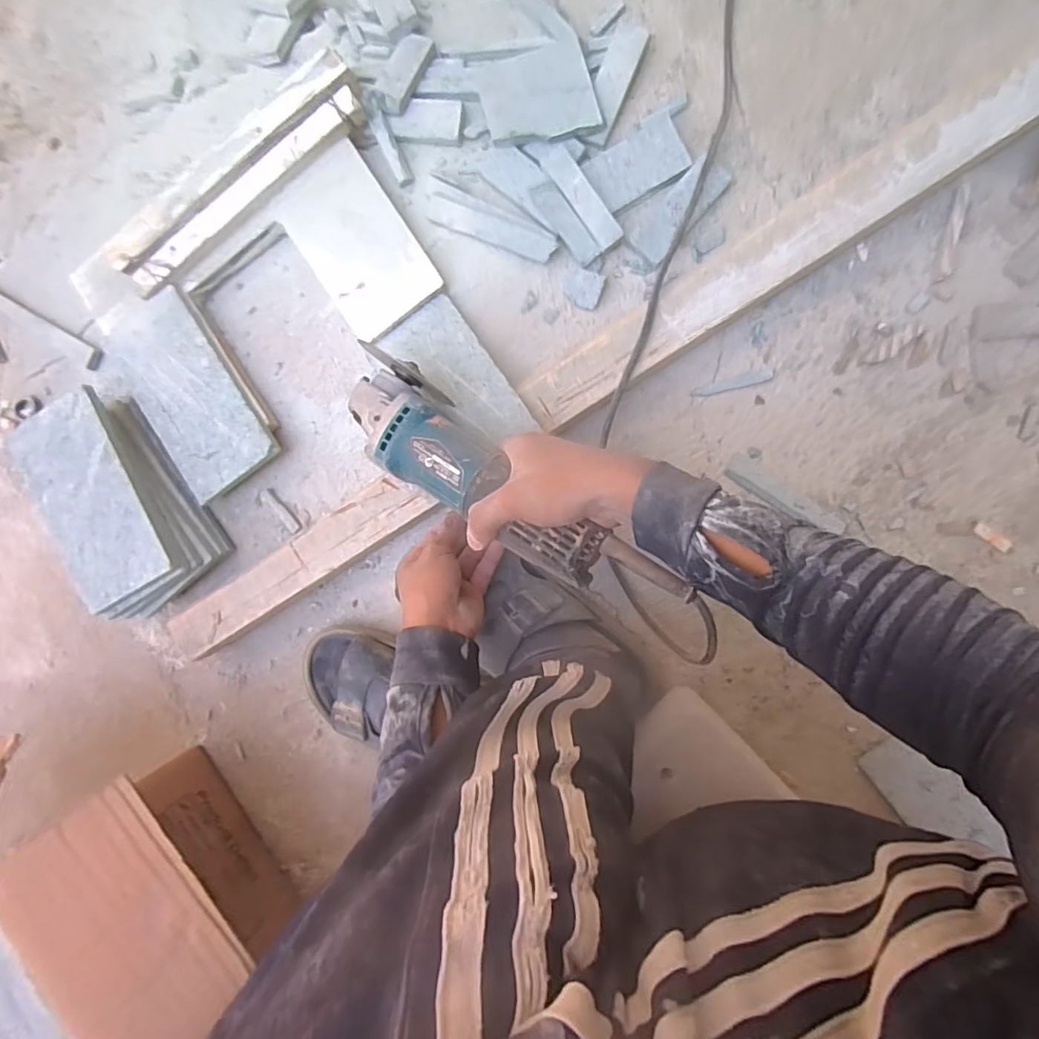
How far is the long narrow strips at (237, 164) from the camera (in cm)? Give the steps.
Edges: (121, 274), (351, 73)
Real span ~ 30.1 cm
Span in pixels = sqrt((351 - 121)**2 + (274 - 73)**2) = 305 px
Focal length ~ 550 px
Depth = focal length * real span / span in pixels = 550 * 30.1 / 305 = 54.3 cm
